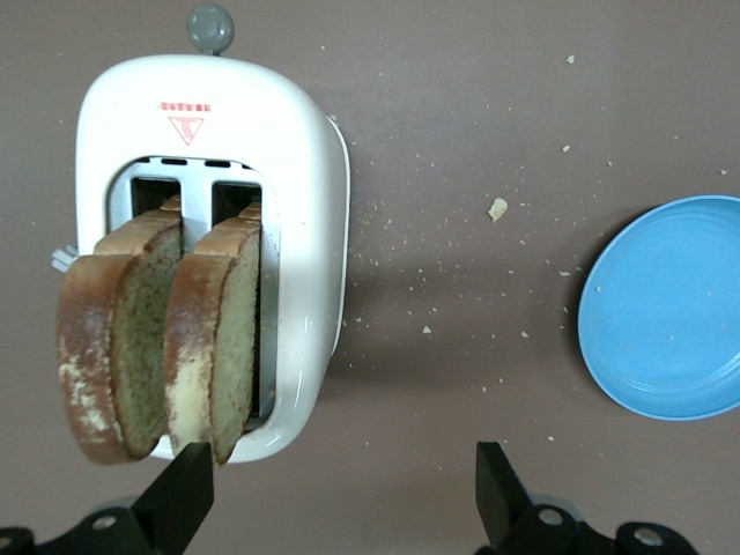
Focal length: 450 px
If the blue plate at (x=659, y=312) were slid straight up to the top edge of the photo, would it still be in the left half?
no

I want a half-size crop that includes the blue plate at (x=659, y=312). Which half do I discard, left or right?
left

